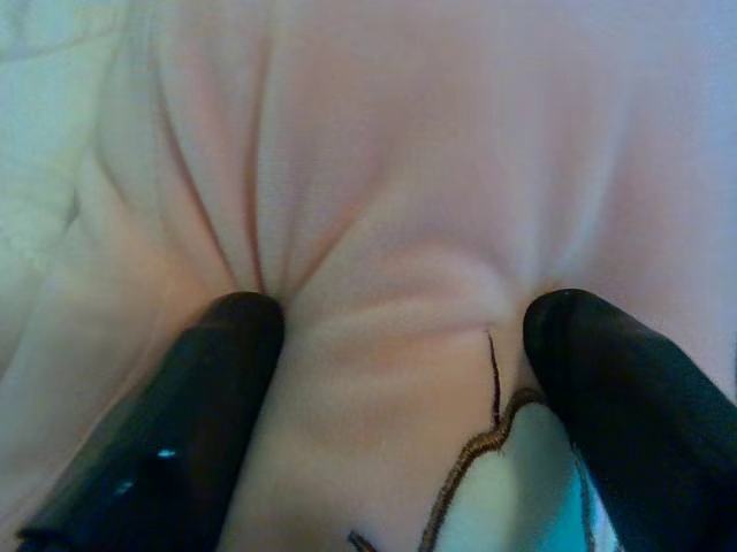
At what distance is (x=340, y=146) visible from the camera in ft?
0.286

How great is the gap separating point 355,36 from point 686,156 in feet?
0.232

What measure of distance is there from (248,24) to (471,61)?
45mm

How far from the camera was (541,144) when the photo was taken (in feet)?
0.286

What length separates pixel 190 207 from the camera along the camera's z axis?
0.093 m

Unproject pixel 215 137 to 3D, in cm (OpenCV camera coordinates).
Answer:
(-3.1, -2.8, 9.2)

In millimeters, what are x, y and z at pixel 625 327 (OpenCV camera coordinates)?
(43, 9, 80)

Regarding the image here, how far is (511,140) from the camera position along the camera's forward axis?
0.281 feet

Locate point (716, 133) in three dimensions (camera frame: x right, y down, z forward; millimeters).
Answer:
(68, -28, 91)

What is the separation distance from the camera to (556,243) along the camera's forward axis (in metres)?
0.091

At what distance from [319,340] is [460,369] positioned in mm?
28

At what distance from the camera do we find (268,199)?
0.298 ft

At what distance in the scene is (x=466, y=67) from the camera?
3.28 inches

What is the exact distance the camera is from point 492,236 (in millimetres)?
87

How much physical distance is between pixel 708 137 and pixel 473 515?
8.6 centimetres

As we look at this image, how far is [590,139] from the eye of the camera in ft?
0.298

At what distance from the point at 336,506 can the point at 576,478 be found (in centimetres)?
4.3
